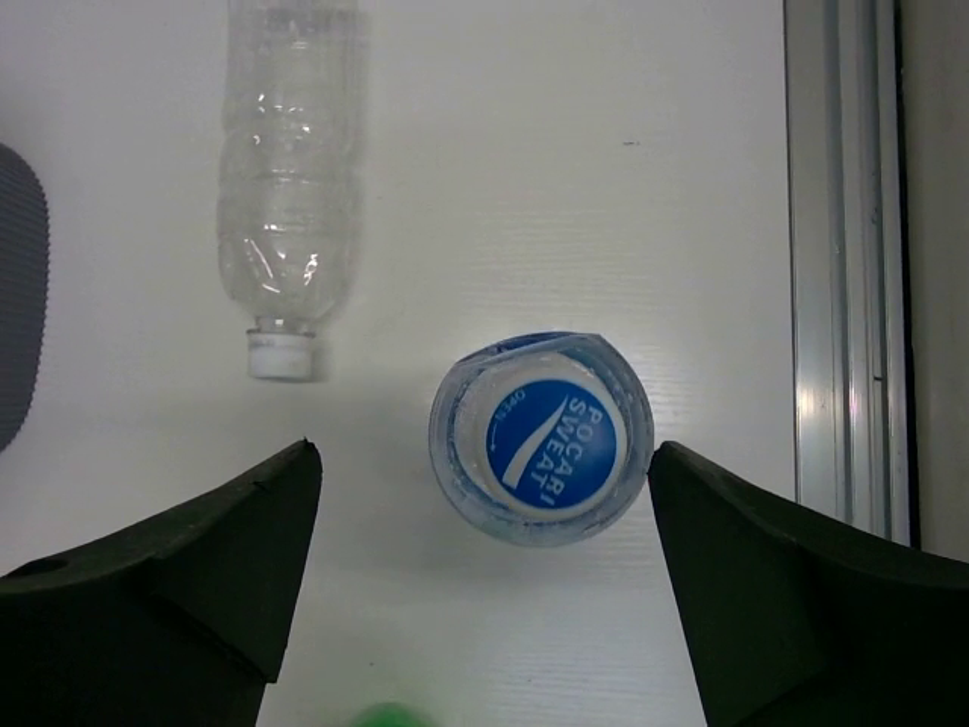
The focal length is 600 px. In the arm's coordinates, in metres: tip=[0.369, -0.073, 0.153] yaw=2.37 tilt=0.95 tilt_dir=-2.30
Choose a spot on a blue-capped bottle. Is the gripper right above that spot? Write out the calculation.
Blue-capped bottle: pixel (539, 417)
Going straight down, the gripper lands at: (484, 457)
Error right in the picture ≈ 0.014 m
Error up in the picture ≈ 0.010 m
Picture right, in the arm's axes = (cos(yaw), sin(yaw)) = (cos(2.37), sin(2.37)) = (-0.717, 0.697)
Picture up, in the arm's axes = (-sin(yaw), cos(yaw)) = (-0.697, -0.717)
Move = error right × picture right + error up × picture up = 0.014 × (-0.717, 0.697) + 0.010 × (-0.697, -0.717) = (-0.017, 0.003) m
Goal = tip + move = (0.369, -0.073) + (-0.017, 0.003) = (0.352, -0.070) m
Distance to move = √((-0.017)² + 0.003²) = 0.017 m
Lined up (within 0.02 m)? 0.017 < 0.02, so yes
